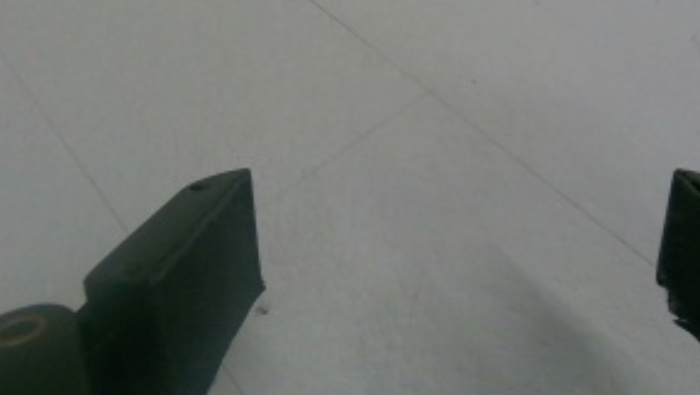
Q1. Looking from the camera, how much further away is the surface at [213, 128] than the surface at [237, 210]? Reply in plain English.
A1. Depth-wise, the surface at [213, 128] exceeds the surface at [237, 210] by 2.9 in.

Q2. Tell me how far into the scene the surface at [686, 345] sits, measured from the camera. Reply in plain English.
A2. From the look of it, the surface at [686, 345] is 4.7 in from the camera.

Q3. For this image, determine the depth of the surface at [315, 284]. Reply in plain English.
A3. From the look of it, the surface at [315, 284] is 5.3 in from the camera.

